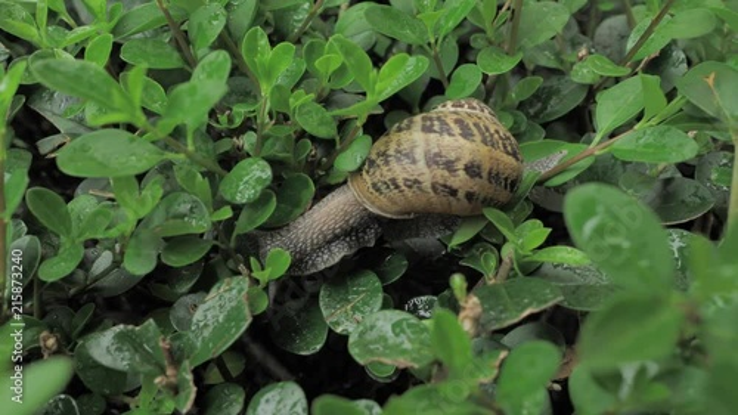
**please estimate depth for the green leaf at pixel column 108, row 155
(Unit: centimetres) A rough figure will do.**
The camera is 25 centimetres from the green leaf at pixel column 108, row 155.

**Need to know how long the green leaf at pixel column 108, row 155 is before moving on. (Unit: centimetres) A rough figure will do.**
Maybe 2 centimetres.

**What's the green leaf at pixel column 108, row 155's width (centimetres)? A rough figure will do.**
My estimate is 1 centimetre.

